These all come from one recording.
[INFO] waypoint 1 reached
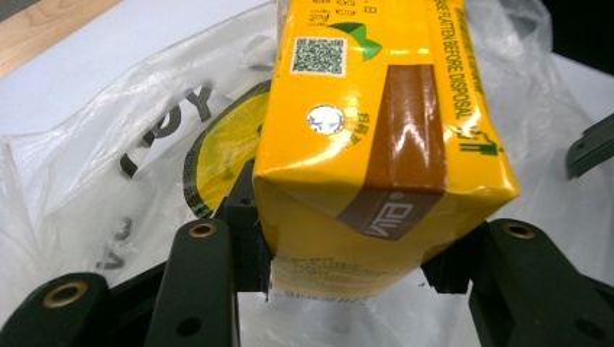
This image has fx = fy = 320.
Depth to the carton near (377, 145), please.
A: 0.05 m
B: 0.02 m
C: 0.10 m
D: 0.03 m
A
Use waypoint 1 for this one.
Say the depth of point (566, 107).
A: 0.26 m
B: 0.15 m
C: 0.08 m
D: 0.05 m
A
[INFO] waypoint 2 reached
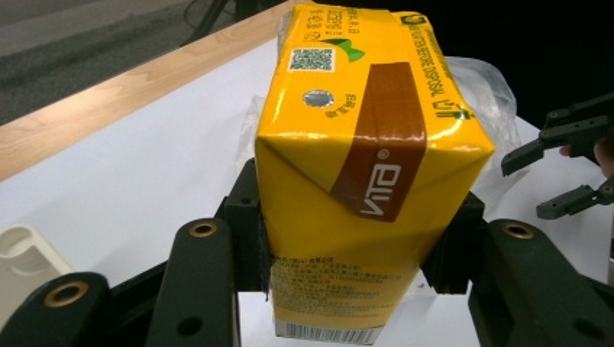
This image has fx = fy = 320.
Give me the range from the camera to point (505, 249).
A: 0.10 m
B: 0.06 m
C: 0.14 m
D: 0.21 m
B
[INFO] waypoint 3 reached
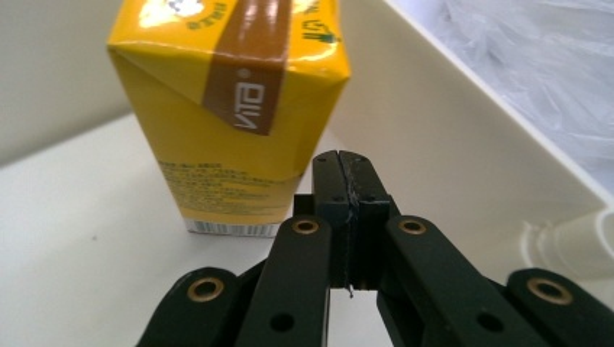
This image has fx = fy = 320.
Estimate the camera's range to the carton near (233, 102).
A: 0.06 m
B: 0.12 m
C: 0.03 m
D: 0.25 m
A
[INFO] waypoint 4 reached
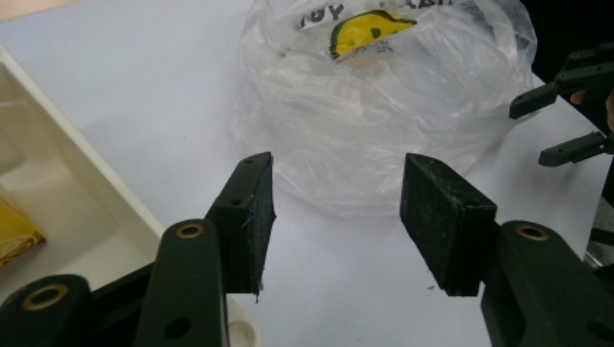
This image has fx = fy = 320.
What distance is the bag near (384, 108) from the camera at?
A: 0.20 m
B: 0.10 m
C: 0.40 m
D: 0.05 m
A
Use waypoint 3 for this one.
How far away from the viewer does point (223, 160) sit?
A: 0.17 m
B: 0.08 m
B
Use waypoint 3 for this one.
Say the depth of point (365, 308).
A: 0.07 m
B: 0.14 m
B
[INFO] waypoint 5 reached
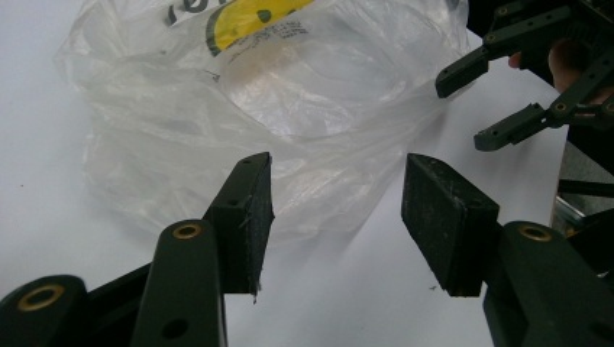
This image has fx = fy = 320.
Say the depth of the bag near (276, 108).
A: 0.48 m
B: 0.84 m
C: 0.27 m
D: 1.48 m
C
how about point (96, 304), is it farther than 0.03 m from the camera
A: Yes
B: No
A
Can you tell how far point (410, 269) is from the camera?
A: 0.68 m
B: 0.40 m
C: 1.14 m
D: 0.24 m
D
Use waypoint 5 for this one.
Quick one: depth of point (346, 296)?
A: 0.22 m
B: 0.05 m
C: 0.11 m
A
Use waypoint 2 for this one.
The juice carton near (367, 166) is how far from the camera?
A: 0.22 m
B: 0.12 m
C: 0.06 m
C
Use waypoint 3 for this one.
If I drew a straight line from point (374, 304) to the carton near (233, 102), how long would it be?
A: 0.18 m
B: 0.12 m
B
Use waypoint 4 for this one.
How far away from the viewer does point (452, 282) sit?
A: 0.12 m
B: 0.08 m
B
